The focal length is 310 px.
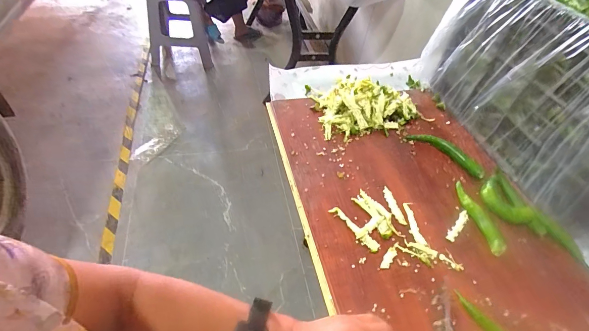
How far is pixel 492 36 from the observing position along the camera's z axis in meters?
0.550

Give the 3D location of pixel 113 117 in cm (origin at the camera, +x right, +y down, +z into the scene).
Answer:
(-90.2, -24.0, 154.7)

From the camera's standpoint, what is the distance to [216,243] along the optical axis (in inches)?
48.03

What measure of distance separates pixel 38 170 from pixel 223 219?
78.5 cm

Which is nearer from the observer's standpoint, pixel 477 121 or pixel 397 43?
pixel 477 121

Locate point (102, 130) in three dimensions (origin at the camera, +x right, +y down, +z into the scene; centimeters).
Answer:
(-91.9, -16.8, 149.0)

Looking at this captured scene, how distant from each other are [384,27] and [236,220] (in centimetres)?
123.7

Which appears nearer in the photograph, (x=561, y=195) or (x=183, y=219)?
(x=561, y=195)

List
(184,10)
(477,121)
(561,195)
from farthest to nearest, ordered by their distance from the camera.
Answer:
(184,10) > (477,121) > (561,195)

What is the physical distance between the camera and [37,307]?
222 millimetres

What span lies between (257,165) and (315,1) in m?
1.538

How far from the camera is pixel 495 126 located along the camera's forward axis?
1.924ft

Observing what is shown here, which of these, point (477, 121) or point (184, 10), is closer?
point (477, 121)

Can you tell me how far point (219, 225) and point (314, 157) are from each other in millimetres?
818

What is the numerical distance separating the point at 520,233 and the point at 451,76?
1.135ft

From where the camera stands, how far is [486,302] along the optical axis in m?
0.414

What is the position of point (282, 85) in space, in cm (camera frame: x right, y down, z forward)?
(-2.7, -18.1, 70.4)

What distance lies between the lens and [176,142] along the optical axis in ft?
4.966

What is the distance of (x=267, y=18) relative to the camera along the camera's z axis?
2.192 m

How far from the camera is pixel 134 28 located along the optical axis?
2.020 meters

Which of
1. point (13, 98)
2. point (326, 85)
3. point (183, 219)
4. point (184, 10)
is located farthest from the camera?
point (184, 10)

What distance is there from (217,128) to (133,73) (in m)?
0.687

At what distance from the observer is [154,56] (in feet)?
6.383
